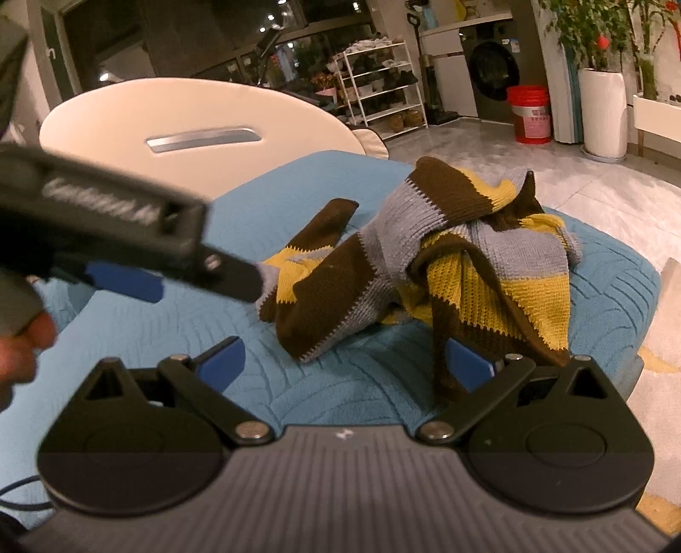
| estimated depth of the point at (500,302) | 0.206 m. |
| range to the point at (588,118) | 1.617 m. |
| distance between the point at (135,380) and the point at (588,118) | 2.656 m. |
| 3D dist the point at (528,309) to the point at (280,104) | 1.000 m. |
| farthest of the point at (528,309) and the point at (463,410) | The point at (528,309). |
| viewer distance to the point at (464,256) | 0.214 m. |
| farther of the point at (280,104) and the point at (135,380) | The point at (280,104). |
